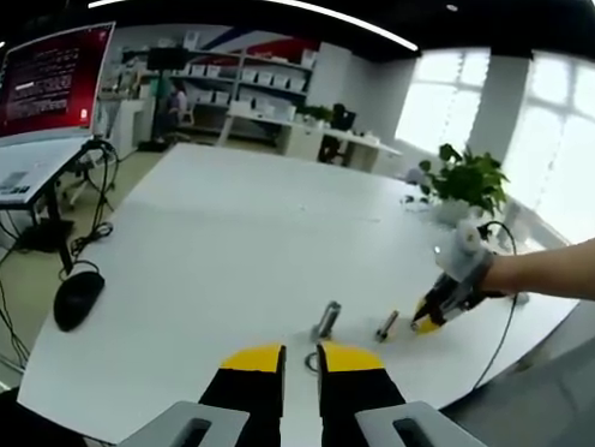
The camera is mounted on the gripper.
Operator: Identify the one closer to the camera: point (x=506, y=137) or point (x=433, y=375).
Robot: point (x=433, y=375)
Operator: what depth is point (x=158, y=207) at
Robot: approximately 0.55 m
Operator: what is distance of point (x=288, y=37) to the camera
Robot: approximately 4.89 m
Operator: Tell me the distance between the camera and point (x=361, y=127).
Robot: approximately 5.67 m
Operator: Point (x=293, y=121) is how far from the camera?
Robot: approximately 3.34 m
